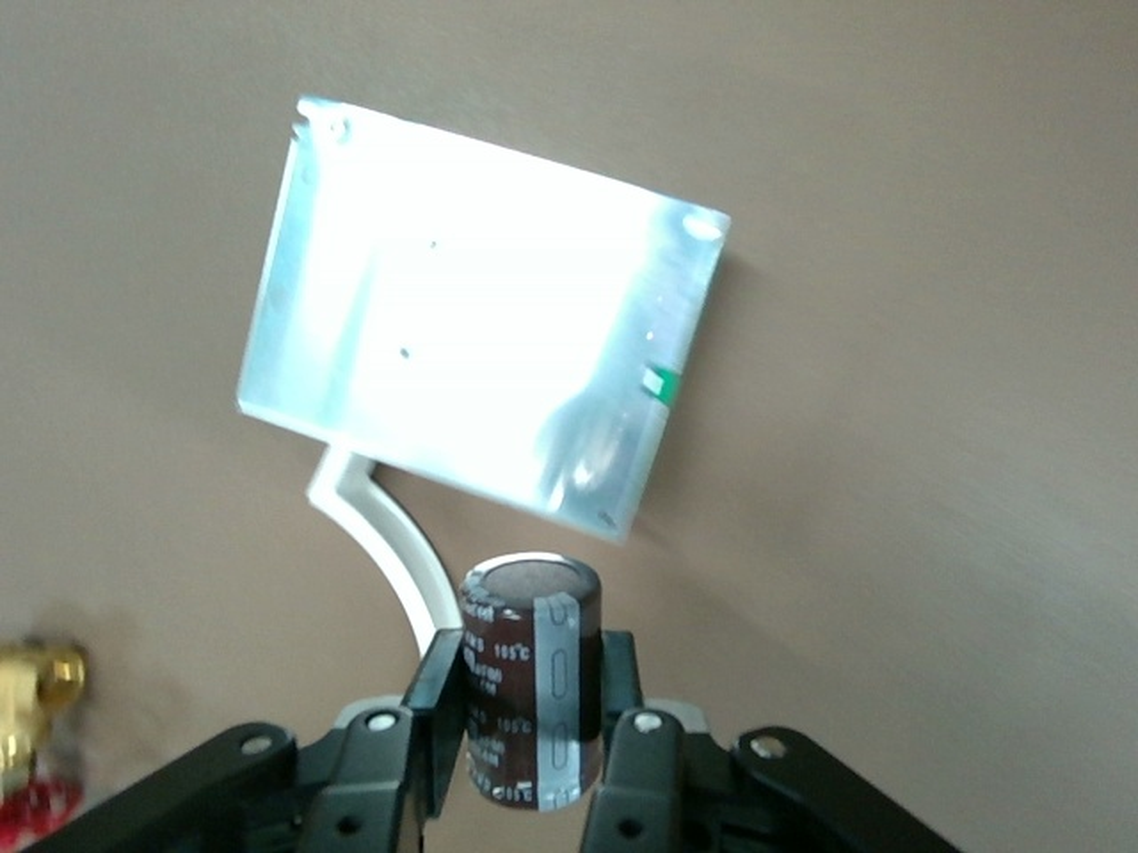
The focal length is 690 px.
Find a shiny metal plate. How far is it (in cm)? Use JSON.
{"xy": [475, 315], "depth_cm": 20.1}
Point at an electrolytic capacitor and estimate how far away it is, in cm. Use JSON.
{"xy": [530, 605], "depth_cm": 13.4}
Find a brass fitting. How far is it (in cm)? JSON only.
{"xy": [41, 676], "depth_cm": 27.0}
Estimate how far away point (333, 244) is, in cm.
20.4
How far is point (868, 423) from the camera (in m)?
0.22
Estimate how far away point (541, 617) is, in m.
0.13
